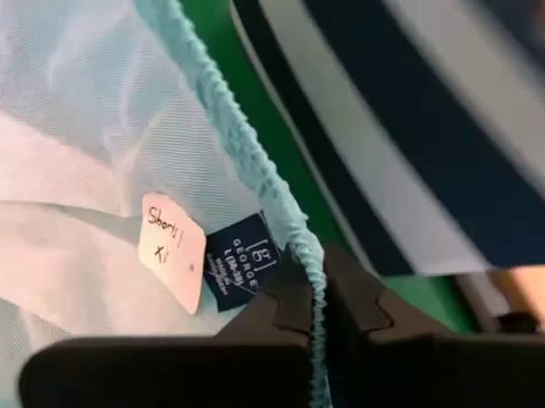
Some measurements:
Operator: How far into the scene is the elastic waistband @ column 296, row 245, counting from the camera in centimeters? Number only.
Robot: 9.1
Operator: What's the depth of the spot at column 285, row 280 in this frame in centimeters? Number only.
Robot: 7.9
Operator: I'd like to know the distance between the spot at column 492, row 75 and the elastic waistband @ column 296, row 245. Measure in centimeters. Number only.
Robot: 11.4
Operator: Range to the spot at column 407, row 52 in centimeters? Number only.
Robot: 17.6
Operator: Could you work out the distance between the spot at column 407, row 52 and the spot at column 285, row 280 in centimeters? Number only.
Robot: 14.6
